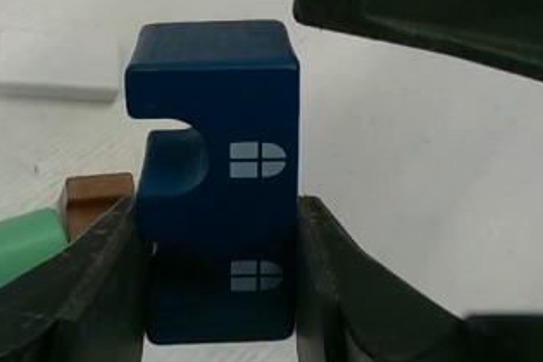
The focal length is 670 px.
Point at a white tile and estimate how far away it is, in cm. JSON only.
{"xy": [57, 66], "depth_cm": 33.1}
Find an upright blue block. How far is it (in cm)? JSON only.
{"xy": [211, 102], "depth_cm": 11.5}
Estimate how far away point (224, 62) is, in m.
0.114
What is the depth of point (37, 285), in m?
0.094
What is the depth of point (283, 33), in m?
0.131
